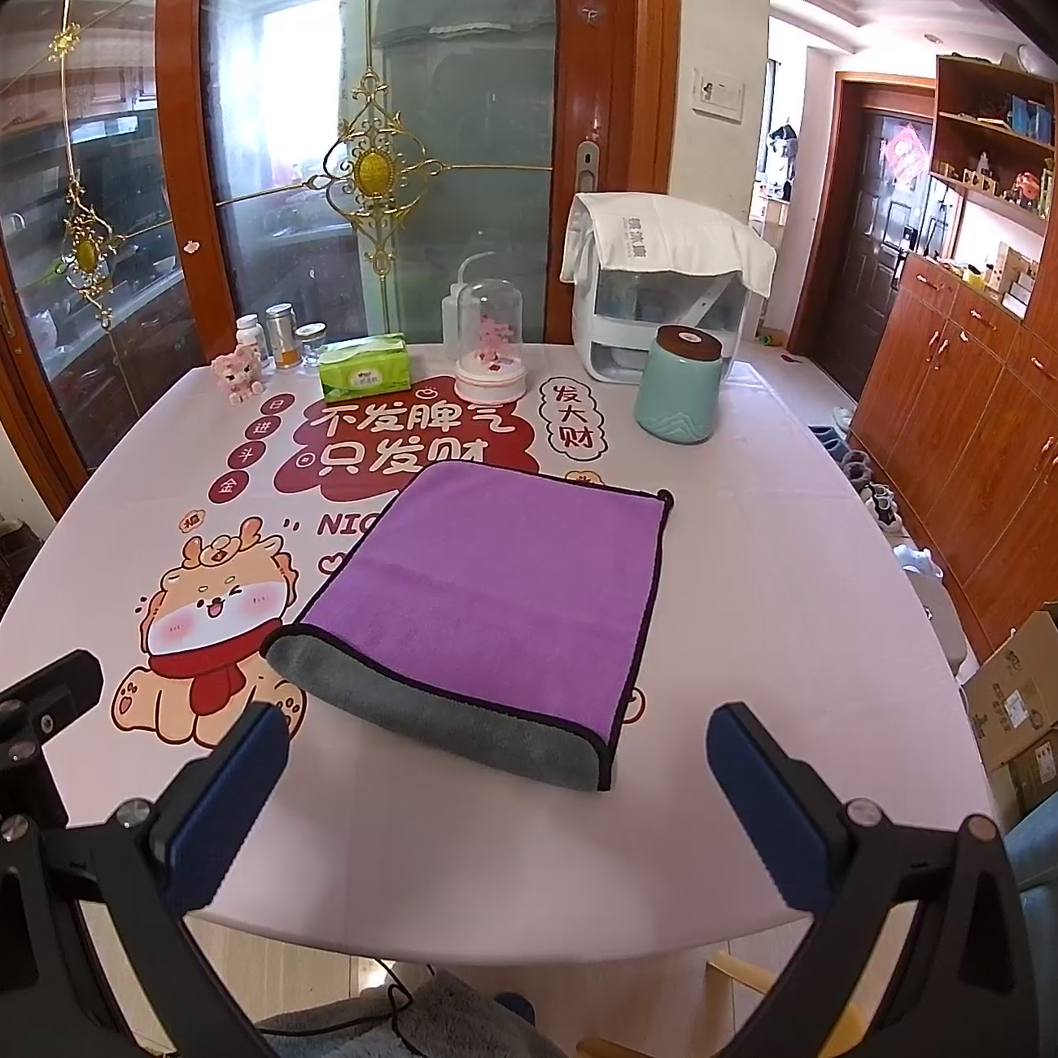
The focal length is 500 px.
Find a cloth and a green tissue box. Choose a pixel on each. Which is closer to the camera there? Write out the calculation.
Cloth: pixel (485, 622), depth ≈ 43.4 cm
Green tissue box: pixel (363, 365), depth ≈ 67.2 cm
Comparison: 43.4 < 67.2
Closer: cloth
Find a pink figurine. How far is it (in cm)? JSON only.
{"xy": [236, 369], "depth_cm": 69.0}
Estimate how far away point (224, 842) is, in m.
0.075
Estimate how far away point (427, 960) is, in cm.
25.1
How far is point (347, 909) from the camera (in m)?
0.270
